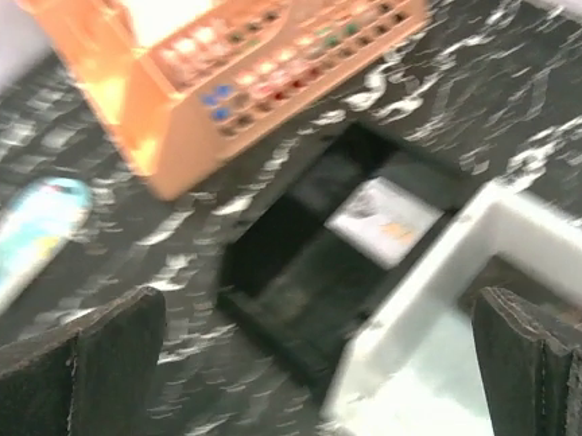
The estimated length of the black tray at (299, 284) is 17 cm.
